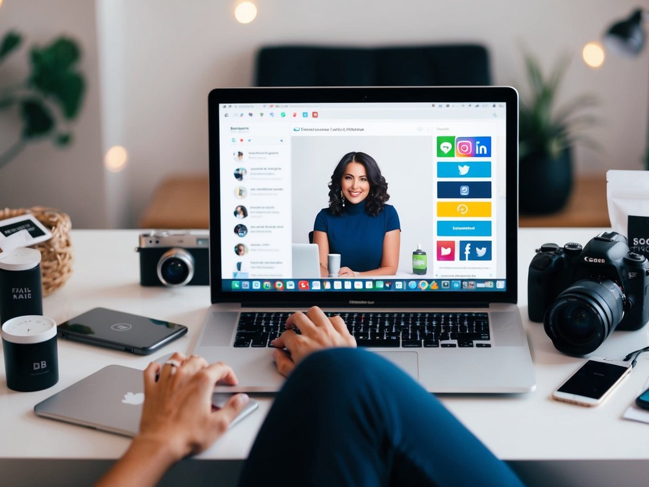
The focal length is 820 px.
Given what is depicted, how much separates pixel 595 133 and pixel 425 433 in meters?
2.68

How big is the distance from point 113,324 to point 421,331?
1.53 feet

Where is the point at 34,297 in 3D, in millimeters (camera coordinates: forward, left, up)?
(1244, 436, -81)

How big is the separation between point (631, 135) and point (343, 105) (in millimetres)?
2387

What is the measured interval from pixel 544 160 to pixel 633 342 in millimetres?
1780

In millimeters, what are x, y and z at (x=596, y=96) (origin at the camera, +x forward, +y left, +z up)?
(3246, -1081, 583)

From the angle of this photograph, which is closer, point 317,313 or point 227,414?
point 227,414

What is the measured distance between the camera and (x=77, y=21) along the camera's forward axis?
3.00m

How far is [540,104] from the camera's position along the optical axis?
9.67 ft

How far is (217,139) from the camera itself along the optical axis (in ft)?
4.05

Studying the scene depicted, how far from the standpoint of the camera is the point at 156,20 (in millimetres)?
3207

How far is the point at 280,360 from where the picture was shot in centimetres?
108

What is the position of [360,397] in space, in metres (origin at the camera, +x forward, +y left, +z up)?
(0.87, -0.04, -0.16)

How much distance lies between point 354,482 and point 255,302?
1.54ft

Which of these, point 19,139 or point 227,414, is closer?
point 227,414

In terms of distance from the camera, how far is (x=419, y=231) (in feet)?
4.01

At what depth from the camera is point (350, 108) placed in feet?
4.05

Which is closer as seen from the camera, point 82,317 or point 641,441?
point 641,441

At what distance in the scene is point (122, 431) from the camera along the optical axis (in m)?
0.96

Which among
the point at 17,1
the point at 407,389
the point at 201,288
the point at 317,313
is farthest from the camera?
the point at 17,1

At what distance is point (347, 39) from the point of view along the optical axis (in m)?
3.20

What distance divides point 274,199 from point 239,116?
13 cm

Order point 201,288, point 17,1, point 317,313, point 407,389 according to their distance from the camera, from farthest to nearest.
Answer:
1. point 17,1
2. point 201,288
3. point 317,313
4. point 407,389
